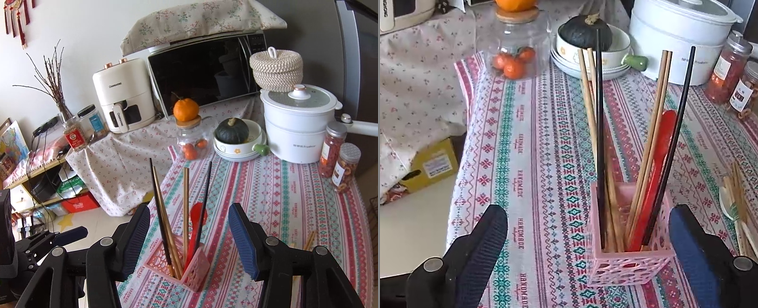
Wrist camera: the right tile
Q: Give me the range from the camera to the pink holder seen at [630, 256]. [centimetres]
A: 20.5 centimetres
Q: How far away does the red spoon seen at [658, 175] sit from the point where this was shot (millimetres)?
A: 247 millimetres
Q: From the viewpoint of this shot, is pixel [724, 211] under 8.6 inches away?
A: no
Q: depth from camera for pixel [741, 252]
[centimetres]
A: 29.5 centimetres
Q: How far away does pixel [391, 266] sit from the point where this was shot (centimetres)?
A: 54.0 centimetres
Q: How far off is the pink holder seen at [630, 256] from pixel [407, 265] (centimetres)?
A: 60.3 centimetres
